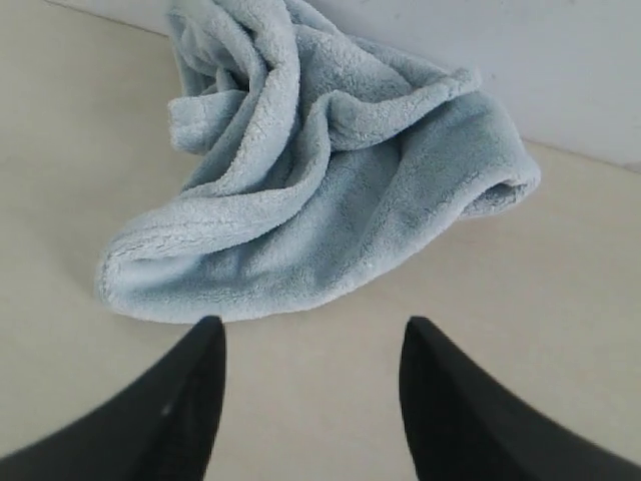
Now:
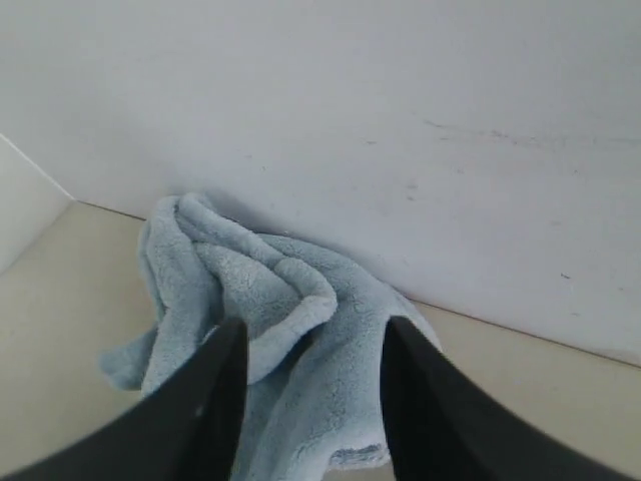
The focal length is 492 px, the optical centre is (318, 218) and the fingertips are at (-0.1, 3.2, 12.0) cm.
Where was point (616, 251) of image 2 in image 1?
out of view
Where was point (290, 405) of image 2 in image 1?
[427, 159]
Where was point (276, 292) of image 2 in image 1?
[390, 73]
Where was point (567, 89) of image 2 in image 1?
out of view
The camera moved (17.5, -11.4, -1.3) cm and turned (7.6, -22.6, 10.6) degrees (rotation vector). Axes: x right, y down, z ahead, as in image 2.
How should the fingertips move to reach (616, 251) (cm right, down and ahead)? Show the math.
In image 1: out of view, so can't triangulate
Estimated depth ≈ 19.7 cm
Right of the camera = (x − centre x) × depth / focal length = (616 − 318) × 19.7 / 492 = 11.9 cm
Down from the camera = (y − centre y) × depth / focal length = (251 − 218) × 19.7 / 492 = 1.3 cm
Offset = (right, down, depth) − fingertips = (11.9, 1.3, 19.7) − (-0.1, 3.2, 12.0) = (12.0, -1.9, 7.7) cm
Between the fingers? no
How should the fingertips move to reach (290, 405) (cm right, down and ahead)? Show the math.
In image 1: (427, 159)
Lens distortion: small
Without the rotation = (427, 159) rotated by (-7.6, 22.6, -10.6) degrees = (650, 178)
Disparity in x = 650 − 290 = 360 px
Pixels from centre = 650 − 318 = 332 px
Depth = (focal length × move right − pixels from centre × move ahead) / disparity = (492 × 17.5 − 332 × (-1.3)) / 360 = (8610 − (-431.6)) / 360 = 9041.6 / 360 = 25.1 cm
Right of the camera = (x − centre x) × depth / focal length = (290 − 318) × 25.1 / 492 = -1.4 cm
Down from the camera = (y − centre y) × depth / focal length = (405 − 218) × 25.1 / 492 = 9.5 cm
Offset = (right, down, depth) − fingertips = (-1.4, 9.5, 25.1) − (-0.1, 3.2, 12.0) = (-1.3, 6.3, 13.1) cm
Between the fingers? no
